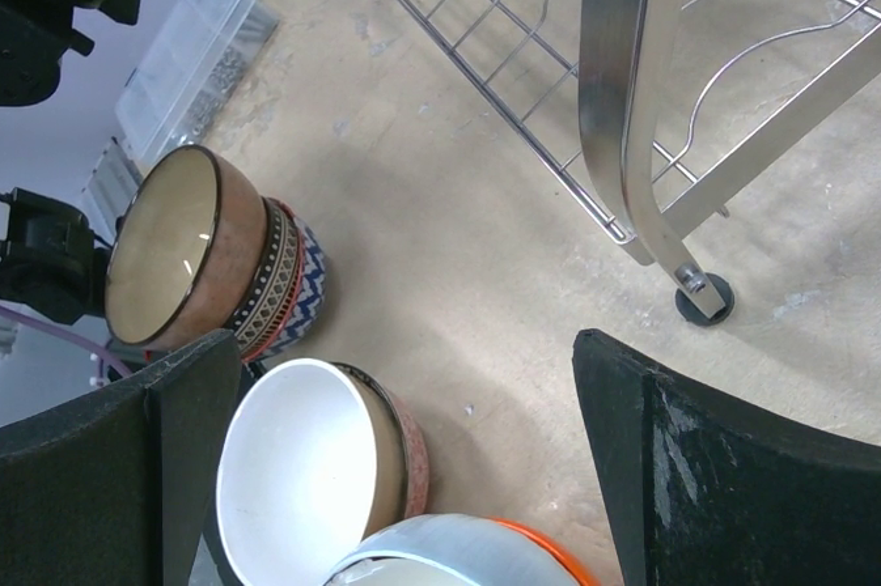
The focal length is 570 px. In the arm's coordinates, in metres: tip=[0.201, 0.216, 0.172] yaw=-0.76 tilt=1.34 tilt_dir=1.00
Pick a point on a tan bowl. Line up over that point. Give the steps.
Tan bowl: pixel (191, 233)
Where the gripper would land: (621, 412)
Error right in the image: about -0.238 m
Error up in the image: about 0.131 m
Image right, in the arm's axes = (cos(yaw), sin(yaw)) = (cos(-0.76), sin(-0.76)) = (0.725, -0.689)
Image up, in the arm's axes = (-sin(yaw), cos(yaw)) = (0.689, 0.725)
Move = error right * image right + error up * image up = -0.238 * (0.725, -0.689) + 0.131 * (0.689, 0.725) = (-0.082, 0.259) m
Goal = tip + move = (0.201, 0.216) + (-0.082, 0.259) = (0.119, 0.475) m
Length of the move = sqrt((-0.082)^2 + 0.259^2) = 0.272 m
Lined up to begin with (within 0.02 m)? 0.272 >= 0.02, so no
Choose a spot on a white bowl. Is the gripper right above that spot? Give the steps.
White bowl: pixel (310, 471)
Where the gripper would land: (621, 412)
Error right in the image: about -0.170 m
Error up in the image: about -0.021 m
Image right, in the arm's axes = (cos(yaw), sin(yaw)) = (cos(-0.76), sin(-0.76)) = (0.725, -0.689)
Image up, in the arm's axes = (-sin(yaw), cos(yaw)) = (0.689, 0.725)
Move = error right * image right + error up * image up = -0.170 * (0.725, -0.689) + (-0.021) * (0.689, 0.725) = (-0.138, 0.102) m
Goal = tip + move = (0.201, 0.216) + (-0.138, 0.102) = (0.063, 0.318) m
Length of the move = sqrt((-0.138)^2 + 0.102^2) = 0.172 m
Lined up (within 0.02 m)? 0.172 >= 0.02, so no
